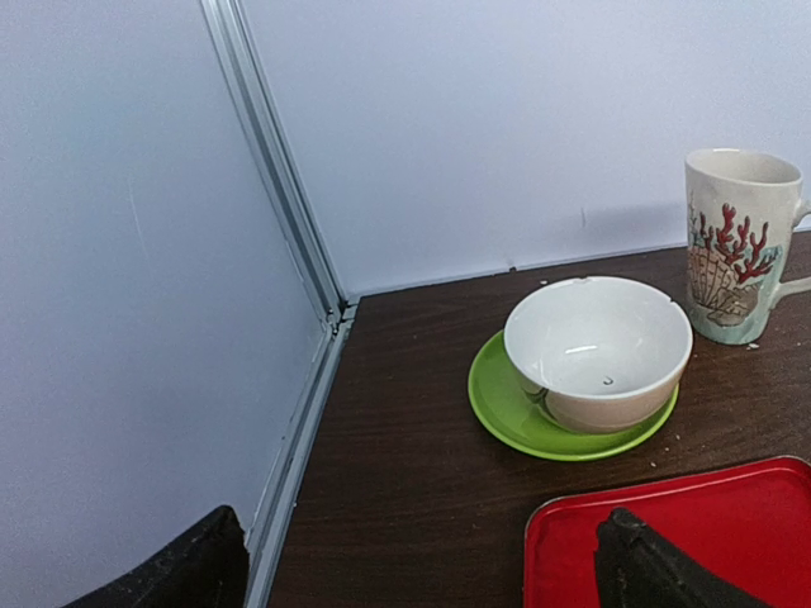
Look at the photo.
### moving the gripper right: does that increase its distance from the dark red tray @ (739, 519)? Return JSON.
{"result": false}

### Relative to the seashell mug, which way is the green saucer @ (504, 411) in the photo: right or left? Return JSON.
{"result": "left"}

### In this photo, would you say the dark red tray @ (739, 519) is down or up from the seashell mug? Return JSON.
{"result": "down"}

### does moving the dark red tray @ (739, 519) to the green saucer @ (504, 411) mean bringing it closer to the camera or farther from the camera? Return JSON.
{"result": "farther"}

